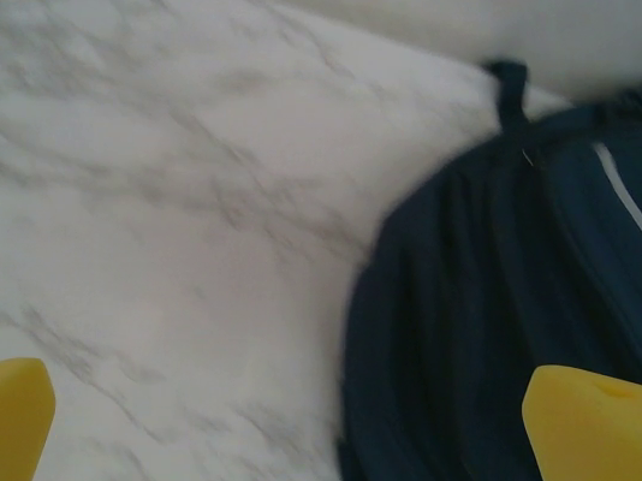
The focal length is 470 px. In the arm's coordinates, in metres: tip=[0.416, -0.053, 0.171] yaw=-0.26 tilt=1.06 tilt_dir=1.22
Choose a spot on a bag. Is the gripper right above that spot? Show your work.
Bag: pixel (524, 260)
Spot straight below the gripper: (234, 467)
Offset right in the picture: about 0.127 m
Offset up in the picture: about 0.087 m
Picture right, in the arm's axes = (cos(yaw), sin(yaw)) = (cos(-0.26), sin(-0.26)) = (0.966, -0.257)
Picture up, in the arm's axes = (-sin(yaw), cos(yaw)) = (0.257, 0.966)
Move = offset right * picture right + offset up * picture up = 0.127 * (0.966, -0.257) + 0.087 * (0.257, 0.966) = (0.145, 0.051) m
New position = tip + move = (0.416, -0.053) + (0.145, 0.051) = (0.561, -0.002) m
Distance to move = sqrt(0.145^2 + 0.051^2) = 0.154 m
Lined up (within 0.02 m)? 0.154 >= 0.02, so no
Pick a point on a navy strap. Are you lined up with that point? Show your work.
Navy strap: pixel (511, 73)
Spot straight below the gripper: (234, 467)
Offset right in the picture: about 0.207 m
Offset up in the picture: about 0.300 m
Picture right, in the arm's axes = (cos(yaw), sin(yaw)) = (cos(-0.26), sin(-0.26)) = (0.966, -0.257)
Picture up, in the arm's axes = (-sin(yaw), cos(yaw)) = (0.257, 0.966)
Move = offset right * picture right + offset up * picture up = 0.207 * (0.966, -0.257) + 0.300 * (0.257, 0.966) = (0.277, 0.237) m
New position = tip + move = (0.416, -0.053) + (0.277, 0.237) = (0.693, 0.184) m
Distance to move = sqrt(0.277^2 + 0.237^2) = 0.365 m
Lined up (within 0.02 m)? 0.365 >= 0.02, so no
